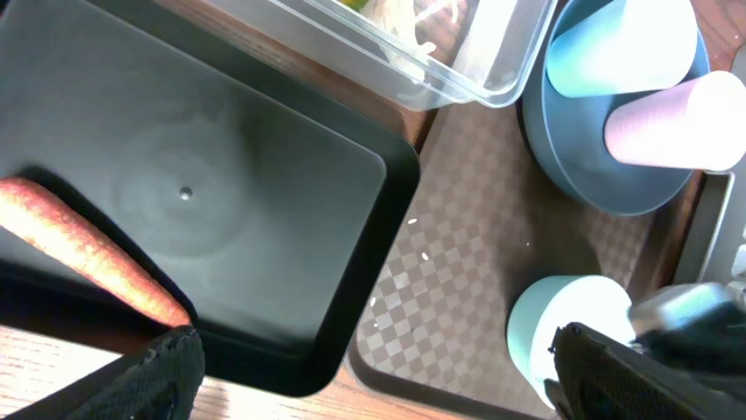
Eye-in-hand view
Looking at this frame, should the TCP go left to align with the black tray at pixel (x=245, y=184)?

yes

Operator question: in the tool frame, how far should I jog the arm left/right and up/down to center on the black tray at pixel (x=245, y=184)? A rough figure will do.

90 mm to the left, then 27 mm down.

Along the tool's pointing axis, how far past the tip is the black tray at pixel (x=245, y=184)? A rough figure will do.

About 173 mm.

